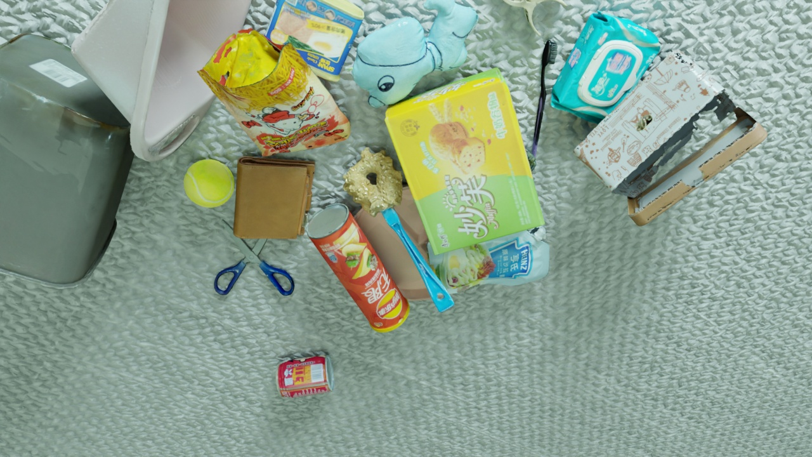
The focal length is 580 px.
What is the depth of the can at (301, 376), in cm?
104.7
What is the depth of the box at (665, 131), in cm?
74.8
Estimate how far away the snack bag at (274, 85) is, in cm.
69.8
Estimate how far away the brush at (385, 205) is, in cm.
81.7
